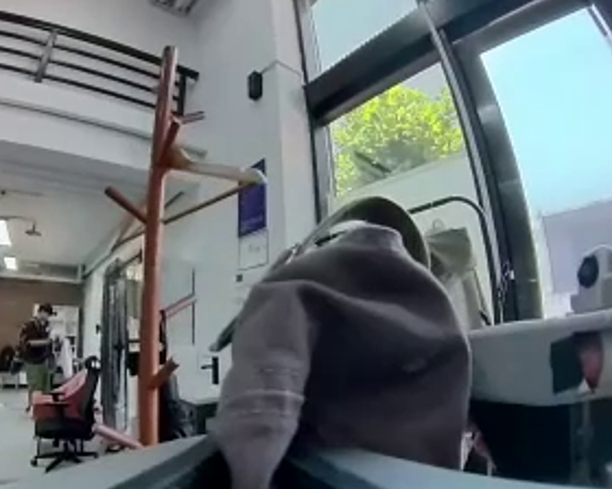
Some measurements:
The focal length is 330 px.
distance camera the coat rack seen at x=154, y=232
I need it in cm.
Roughly 52 centimeters from the viewpoint.
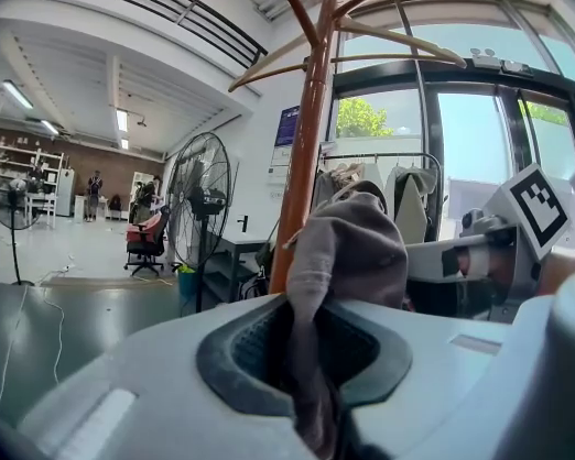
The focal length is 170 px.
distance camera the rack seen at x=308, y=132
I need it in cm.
Roughly 17 centimeters from the viewpoint.
